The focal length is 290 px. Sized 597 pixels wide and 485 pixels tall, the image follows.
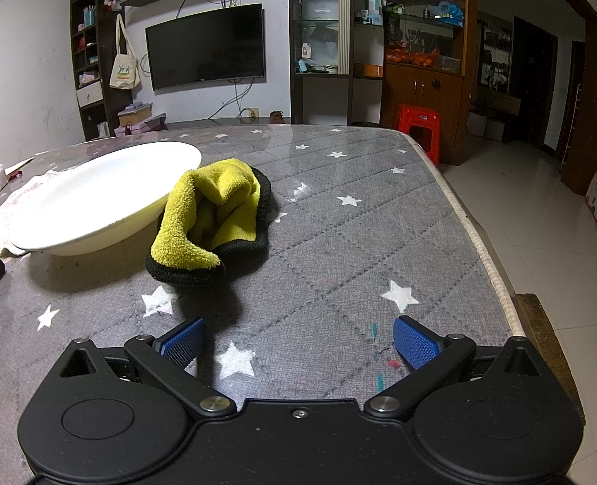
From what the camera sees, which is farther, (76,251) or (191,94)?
(191,94)

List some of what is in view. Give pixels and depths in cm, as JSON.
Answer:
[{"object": "yellow cloth", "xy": [208, 216], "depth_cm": 19.2}, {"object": "grey star-printed table", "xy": [339, 239], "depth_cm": 22.2}]

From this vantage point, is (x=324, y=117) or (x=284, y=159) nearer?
(x=284, y=159)

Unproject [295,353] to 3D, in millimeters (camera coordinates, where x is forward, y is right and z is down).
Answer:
(142, -2, 57)

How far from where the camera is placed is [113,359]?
76 millimetres

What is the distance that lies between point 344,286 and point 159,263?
11.2cm

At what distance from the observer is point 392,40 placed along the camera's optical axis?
5.699 feet

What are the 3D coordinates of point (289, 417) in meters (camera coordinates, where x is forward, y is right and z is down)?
(0.052, -0.002, 0.036)

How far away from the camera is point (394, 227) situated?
23.7 centimetres

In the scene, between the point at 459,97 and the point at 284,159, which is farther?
the point at 459,97

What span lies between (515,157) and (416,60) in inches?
78.71

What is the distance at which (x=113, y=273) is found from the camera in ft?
0.62

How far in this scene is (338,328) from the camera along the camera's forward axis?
155 millimetres

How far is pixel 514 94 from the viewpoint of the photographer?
2824 millimetres

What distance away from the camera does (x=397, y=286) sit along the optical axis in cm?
18.0

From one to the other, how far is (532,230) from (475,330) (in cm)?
198.8

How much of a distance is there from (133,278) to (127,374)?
126 mm

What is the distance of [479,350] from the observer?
0.08 metres
